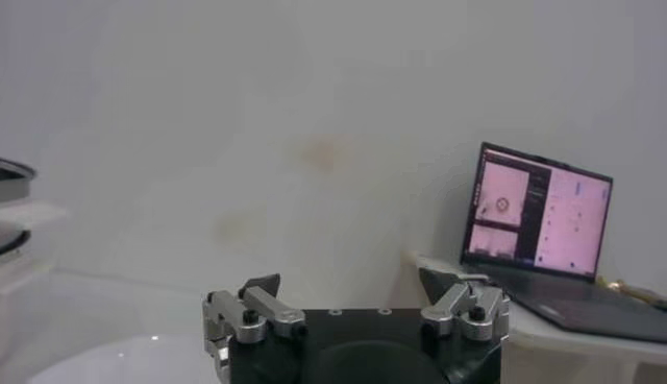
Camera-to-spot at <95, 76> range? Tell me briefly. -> The spot at <95, 76> sits about 61.6 cm away.
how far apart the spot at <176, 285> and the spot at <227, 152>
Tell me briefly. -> Somewhere around 27.6 cm.
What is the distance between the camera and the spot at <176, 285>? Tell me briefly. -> Maybe 67.0 cm.
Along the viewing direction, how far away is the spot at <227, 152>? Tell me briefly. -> The spot at <227, 152> sits about 66.4 cm away.
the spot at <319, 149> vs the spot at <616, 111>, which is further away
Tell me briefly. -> Looks like the spot at <616, 111>.
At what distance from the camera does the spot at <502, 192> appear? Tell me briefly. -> Maybe 72.2 cm.
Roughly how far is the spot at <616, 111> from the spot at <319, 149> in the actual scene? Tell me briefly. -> About 74.5 cm.
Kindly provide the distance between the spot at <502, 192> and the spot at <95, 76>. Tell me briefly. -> They're about 81.6 cm apart.
